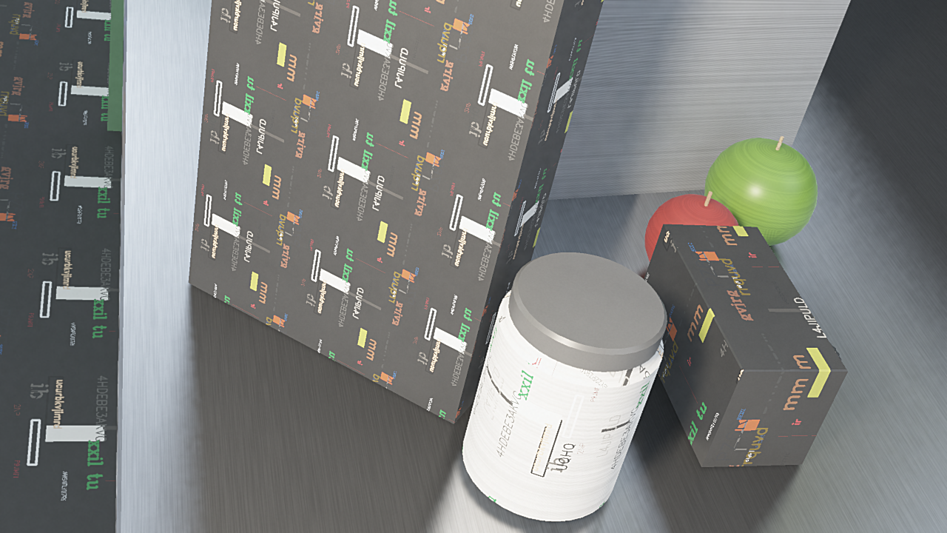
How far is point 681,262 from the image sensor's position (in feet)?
2.517

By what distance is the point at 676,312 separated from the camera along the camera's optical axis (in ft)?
2.534

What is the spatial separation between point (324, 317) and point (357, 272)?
44 millimetres

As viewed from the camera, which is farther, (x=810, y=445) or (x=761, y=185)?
(x=761, y=185)

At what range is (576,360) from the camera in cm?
61.4

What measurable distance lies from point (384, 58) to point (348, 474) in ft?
0.710

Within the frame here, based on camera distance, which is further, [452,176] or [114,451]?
[114,451]

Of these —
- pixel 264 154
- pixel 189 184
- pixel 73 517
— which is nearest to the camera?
pixel 264 154

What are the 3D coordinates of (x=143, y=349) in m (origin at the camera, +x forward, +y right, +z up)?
(0.726, -0.184, -0.046)

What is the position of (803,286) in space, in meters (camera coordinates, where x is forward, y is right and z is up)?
(0.904, 0.229, -0.014)

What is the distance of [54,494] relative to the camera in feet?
5.646

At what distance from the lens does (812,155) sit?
41.55 inches

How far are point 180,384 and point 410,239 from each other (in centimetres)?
15.2

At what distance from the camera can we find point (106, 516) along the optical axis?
1.710 metres

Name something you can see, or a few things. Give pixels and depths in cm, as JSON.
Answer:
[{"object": "box", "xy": [740, 348], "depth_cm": 70.8}]

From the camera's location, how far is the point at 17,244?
210.6 centimetres

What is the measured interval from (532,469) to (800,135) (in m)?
0.532

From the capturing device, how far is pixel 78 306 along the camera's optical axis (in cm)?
201.8
